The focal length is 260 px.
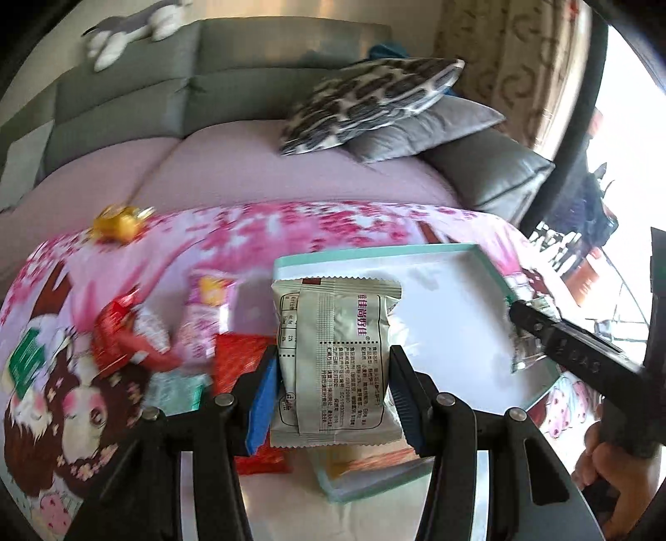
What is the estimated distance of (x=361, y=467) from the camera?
140mm

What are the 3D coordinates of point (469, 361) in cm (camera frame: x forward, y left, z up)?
(24.0, -14.9, -8.1)

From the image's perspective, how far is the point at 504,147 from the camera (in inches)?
17.89

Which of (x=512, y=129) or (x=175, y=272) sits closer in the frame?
(x=175, y=272)

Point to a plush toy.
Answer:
(124, 33)

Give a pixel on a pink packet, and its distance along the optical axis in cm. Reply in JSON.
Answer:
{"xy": [204, 316], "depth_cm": 20.1}

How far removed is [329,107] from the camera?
1.412 feet

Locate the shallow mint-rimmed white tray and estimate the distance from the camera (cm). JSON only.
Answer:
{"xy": [478, 254], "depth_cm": 33.3}

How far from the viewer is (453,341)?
0.832 ft

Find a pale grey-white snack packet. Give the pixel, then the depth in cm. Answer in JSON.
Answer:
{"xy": [337, 354], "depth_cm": 10.8}

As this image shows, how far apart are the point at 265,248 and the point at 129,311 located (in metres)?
0.18

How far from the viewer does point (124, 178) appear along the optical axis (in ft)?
1.43

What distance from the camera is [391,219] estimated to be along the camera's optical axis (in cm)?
38.2

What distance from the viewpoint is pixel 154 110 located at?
58.0 centimetres

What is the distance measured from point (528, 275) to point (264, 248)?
44.0 centimetres

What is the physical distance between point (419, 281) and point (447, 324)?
6.5 centimetres

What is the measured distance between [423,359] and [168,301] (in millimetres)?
275

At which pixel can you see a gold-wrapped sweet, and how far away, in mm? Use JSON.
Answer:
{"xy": [116, 222], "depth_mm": 253}

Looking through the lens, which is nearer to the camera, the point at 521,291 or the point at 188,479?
the point at 188,479

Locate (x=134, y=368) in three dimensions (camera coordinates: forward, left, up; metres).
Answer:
(0.183, 0.191, -0.079)

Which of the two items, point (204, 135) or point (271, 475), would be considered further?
point (204, 135)

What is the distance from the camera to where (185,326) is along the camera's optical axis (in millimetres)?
191
